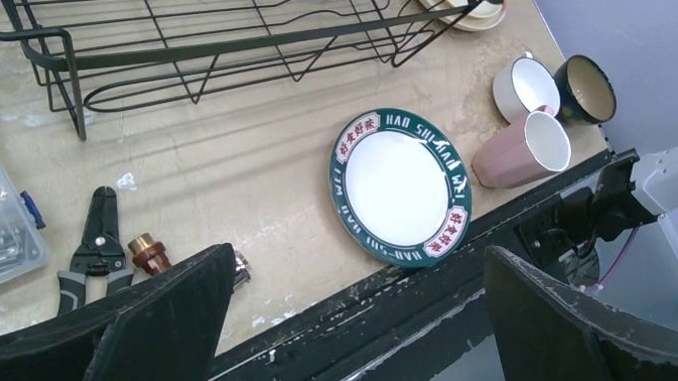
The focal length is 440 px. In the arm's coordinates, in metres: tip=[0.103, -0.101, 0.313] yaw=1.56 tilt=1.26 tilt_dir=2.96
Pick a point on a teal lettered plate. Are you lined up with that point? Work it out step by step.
Teal lettered plate: at (399, 176)
Going straight down, the gripper lands at: (215, 314)
Offset right in the image: about 0.197 m
Offset up in the image: about 0.172 m
Image right, in the arm's axes = (cos(yaw), sin(yaw)) = (cos(1.56), sin(1.56)) = (0.011, 1.000)
Image up, in the arm's axes = (-sin(yaw), cos(yaw)) = (-1.000, 0.011)
Move = offset right * image right + offset up * image up = 0.197 * (0.011, 1.000) + 0.172 * (-1.000, 0.011) = (-0.170, 0.199) m
New position = tip + move = (0.103, -0.101) + (-0.170, 0.199) = (-0.067, 0.098) m
Distance to move = sqrt((-0.170)^2 + 0.199^2) = 0.262 m
Lined up (within 0.02 m)? 0.262 >= 0.02, so no
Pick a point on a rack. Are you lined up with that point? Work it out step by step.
Rack: at (158, 18)
Going straight down, the gripper lands at: (215, 314)
Offset right in the image: about -0.100 m
Offset up in the image: about 0.300 m
Image right, in the arm's axes = (cos(yaw), sin(yaw)) = (cos(1.56), sin(1.56)) = (0.011, 1.000)
Image up, in the arm's axes = (-sin(yaw), cos(yaw)) = (-1.000, 0.011)
Move = offset right * image right + offset up * image up = -0.100 * (0.011, 1.000) + 0.300 * (-1.000, 0.011) = (-0.301, -0.097) m
New position = tip + move = (0.103, -0.101) + (-0.301, -0.097) = (-0.198, -0.198) m
Distance to move = sqrt((-0.301)^2 + (-0.097)^2) = 0.316 m
Lined up (within 0.02 m)? 0.316 >= 0.02, so no
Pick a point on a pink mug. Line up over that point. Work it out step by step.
Pink mug: at (526, 152)
Going straight down, the gripper lands at: (215, 314)
Offset right in the image: about 0.317 m
Offset up in the image: about 0.192 m
Image right, in the arm's axes = (cos(yaw), sin(yaw)) = (cos(1.56), sin(1.56)) = (0.011, 1.000)
Image up, in the arm's axes = (-sin(yaw), cos(yaw)) = (-1.000, 0.011)
Move = offset right * image right + offset up * image up = 0.317 * (0.011, 1.000) + 0.192 * (-1.000, 0.011) = (-0.189, 0.319) m
New position = tip + move = (0.103, -0.101) + (-0.189, 0.319) = (-0.086, 0.218) m
Distance to move = sqrt((-0.189)^2 + 0.319^2) = 0.371 m
Lined up before the move (within 0.02 m)? 0.371 >= 0.02, so no
